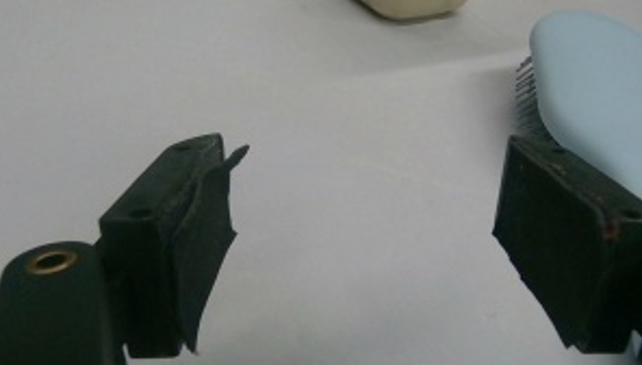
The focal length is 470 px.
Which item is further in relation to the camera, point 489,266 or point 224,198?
point 489,266

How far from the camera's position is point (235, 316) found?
15.2 centimetres

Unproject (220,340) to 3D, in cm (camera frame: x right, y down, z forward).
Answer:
(-3.1, 4.9, 14.6)

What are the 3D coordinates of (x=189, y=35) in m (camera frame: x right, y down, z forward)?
(-0.075, -0.083, 0.275)

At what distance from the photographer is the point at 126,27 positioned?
27.3cm

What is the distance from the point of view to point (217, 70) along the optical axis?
253 millimetres

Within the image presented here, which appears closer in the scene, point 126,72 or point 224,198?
point 224,198

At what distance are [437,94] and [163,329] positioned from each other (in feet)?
0.72

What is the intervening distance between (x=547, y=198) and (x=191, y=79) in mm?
198

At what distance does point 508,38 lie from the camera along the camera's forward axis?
0.33 m

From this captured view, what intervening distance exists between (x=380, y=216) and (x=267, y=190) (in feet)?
0.15

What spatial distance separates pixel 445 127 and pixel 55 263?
0.20 m

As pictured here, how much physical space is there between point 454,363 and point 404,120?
0.13m

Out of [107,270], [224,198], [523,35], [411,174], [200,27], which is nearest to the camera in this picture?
[107,270]

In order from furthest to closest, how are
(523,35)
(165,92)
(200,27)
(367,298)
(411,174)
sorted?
(523,35) > (200,27) > (165,92) > (411,174) > (367,298)

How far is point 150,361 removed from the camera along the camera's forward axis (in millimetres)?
138

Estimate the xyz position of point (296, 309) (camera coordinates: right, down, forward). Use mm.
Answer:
(-8, 42, 156)

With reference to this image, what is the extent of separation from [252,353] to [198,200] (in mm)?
74

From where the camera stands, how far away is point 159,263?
7.6 cm

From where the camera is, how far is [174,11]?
293mm

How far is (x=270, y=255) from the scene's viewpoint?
17.1cm

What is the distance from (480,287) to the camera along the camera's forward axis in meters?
0.17

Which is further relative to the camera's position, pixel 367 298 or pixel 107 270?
pixel 367 298
